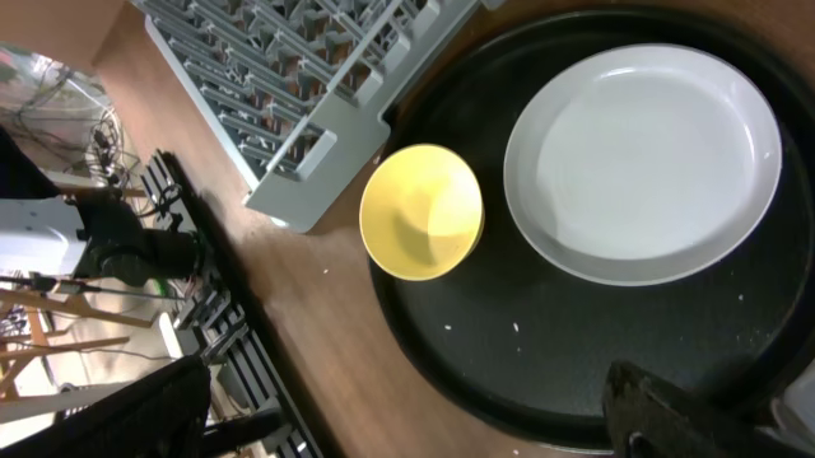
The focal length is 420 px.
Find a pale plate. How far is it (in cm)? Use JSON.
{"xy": [643, 163], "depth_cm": 32.7}
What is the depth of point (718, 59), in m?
0.304
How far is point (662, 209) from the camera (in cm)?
31.7
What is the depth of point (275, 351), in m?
0.484
